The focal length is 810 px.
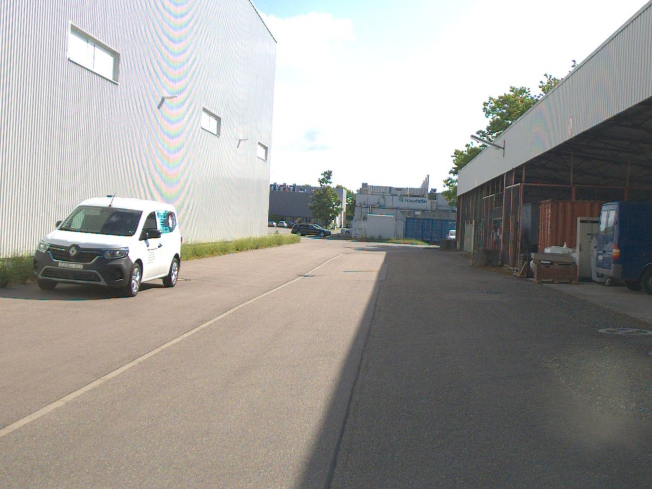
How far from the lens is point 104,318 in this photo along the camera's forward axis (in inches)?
494

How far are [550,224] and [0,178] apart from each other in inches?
689

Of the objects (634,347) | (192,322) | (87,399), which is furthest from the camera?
(192,322)

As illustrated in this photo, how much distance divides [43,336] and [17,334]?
1.04ft

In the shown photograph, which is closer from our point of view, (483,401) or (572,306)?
(483,401)

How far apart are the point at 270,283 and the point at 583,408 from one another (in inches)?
583

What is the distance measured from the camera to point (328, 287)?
67.5 ft

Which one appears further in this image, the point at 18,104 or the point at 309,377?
the point at 18,104

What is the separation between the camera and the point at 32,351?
9473 millimetres

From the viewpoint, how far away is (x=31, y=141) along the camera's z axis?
71.5ft

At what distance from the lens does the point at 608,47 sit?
1757 cm

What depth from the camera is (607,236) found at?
21.1 meters

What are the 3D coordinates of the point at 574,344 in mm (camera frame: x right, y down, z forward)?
(3398, 1312, 10877)

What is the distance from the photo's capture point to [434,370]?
28.9 ft

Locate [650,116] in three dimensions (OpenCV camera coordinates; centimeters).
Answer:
(935, -351, 2259)

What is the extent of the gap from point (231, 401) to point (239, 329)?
15.8 feet

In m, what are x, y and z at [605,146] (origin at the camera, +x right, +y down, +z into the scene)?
(12.29, -4.11, 34.70)

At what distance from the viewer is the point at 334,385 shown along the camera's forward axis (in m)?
7.82

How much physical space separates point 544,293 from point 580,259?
607 centimetres

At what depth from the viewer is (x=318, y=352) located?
9.96 meters

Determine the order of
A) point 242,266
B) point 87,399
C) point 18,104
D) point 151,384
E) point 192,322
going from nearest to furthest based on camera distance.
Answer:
point 87,399, point 151,384, point 192,322, point 18,104, point 242,266

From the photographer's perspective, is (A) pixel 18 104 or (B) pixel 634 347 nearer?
(B) pixel 634 347

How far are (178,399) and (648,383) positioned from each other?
4.61 metres
